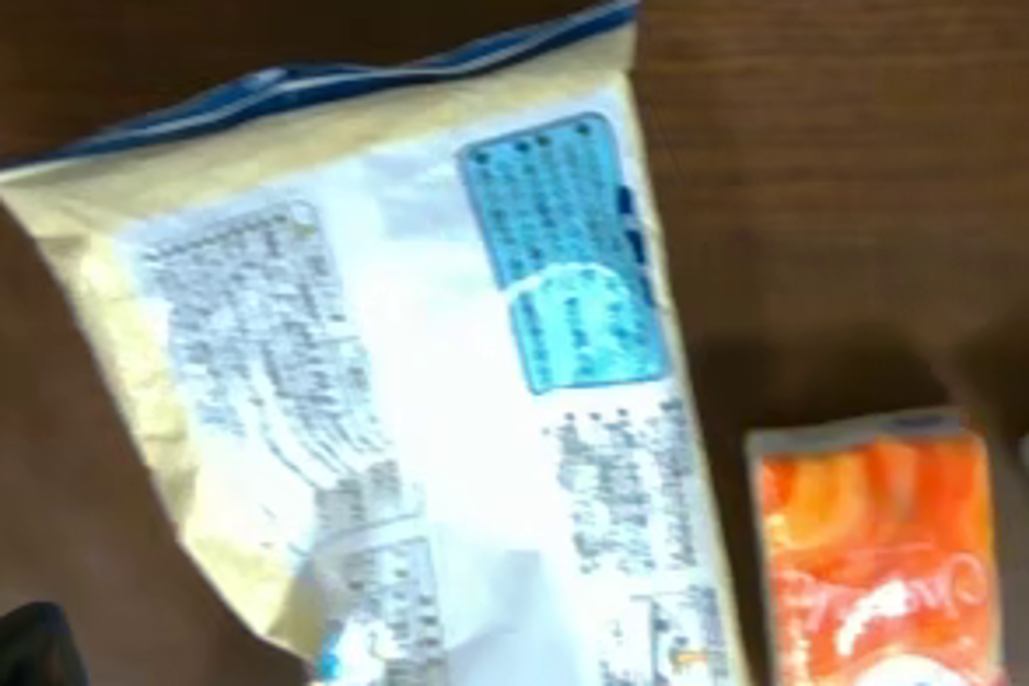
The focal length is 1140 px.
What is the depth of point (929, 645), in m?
0.253
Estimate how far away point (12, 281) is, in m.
0.287
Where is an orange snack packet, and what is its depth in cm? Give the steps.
Location: (873, 488)
Edge pixels: (768, 601), (994, 575)
Span in the image = √((994 - 768)² + (601 - 575)²) = 227 px
Physical span ≈ 5.1 cm
Distance = focal length × physical span / span in the image = 1140 × 5.1 / 227 = 25.6 cm
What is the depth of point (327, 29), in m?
0.278
